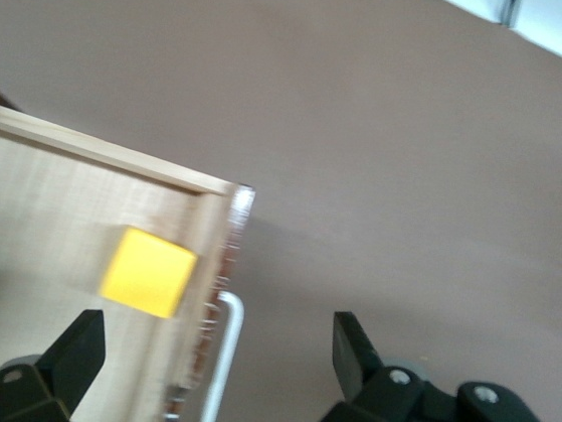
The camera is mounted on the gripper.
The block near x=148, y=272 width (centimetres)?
5.3
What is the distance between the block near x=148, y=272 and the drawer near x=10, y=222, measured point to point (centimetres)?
11.2
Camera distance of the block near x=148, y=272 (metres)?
0.264
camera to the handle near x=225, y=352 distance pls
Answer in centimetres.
43.5
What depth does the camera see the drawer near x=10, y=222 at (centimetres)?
28.3
